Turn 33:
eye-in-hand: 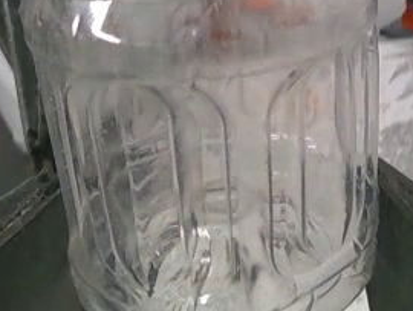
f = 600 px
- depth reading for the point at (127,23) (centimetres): 8
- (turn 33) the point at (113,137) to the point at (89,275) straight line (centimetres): 3
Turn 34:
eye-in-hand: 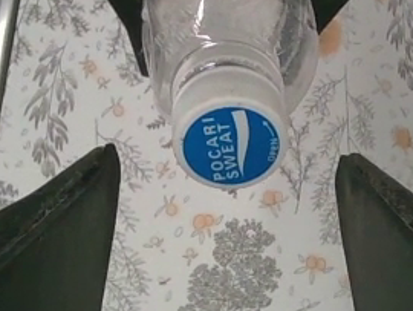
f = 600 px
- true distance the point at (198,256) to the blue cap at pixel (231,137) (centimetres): 34
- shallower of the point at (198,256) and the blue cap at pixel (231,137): blue cap at pixel (231,137)
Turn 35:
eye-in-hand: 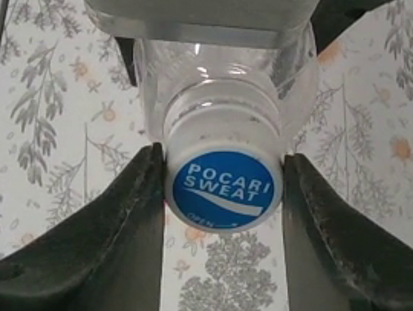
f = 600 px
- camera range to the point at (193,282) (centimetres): 46
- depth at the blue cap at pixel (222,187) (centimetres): 14
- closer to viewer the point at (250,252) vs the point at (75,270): point at (75,270)
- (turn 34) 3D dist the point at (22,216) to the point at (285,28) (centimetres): 11
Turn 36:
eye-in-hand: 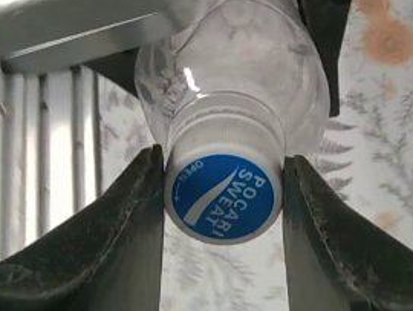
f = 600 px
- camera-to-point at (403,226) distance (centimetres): 46
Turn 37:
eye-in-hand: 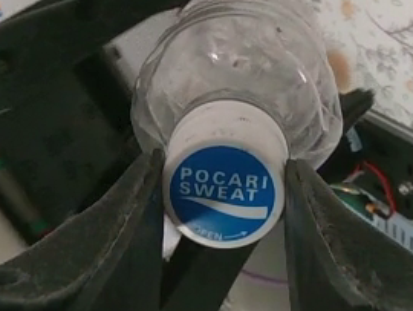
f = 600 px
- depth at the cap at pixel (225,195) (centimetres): 14
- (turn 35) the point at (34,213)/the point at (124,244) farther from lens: point at (34,213)
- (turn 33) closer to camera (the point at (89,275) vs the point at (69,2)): point at (69,2)
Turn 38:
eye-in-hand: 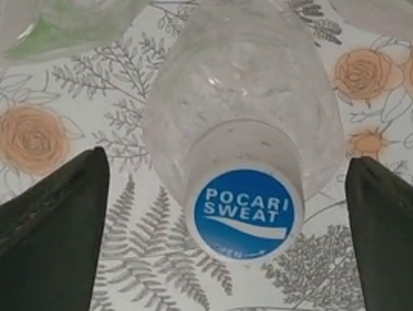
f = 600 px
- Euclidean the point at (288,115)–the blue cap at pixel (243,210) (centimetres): 3
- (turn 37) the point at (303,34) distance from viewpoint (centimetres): 18
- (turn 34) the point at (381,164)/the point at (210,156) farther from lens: point at (381,164)
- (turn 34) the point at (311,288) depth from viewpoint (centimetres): 49
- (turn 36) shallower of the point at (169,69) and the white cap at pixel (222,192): white cap at pixel (222,192)
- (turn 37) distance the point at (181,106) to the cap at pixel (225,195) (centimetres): 4
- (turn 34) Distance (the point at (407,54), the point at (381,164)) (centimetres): 11
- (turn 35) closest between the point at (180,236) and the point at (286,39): point at (286,39)
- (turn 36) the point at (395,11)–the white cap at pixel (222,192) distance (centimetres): 45
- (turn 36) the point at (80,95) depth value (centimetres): 53
